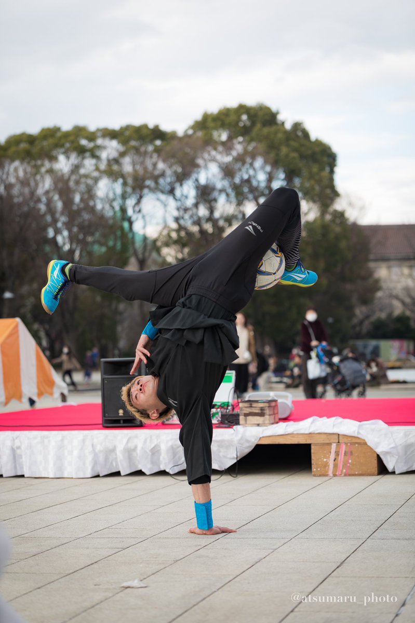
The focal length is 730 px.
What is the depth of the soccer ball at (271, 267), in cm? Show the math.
Edges: (276, 245), (256, 290)
Real size: about 32.7 cm
Size in pixels = sqrt((276 - 256)^2 + (290 - 245)^2) = 49 px
Distance from the camera = focal length * real size / size in pixels = 730 * 32.7 / 49 = 487.2 cm
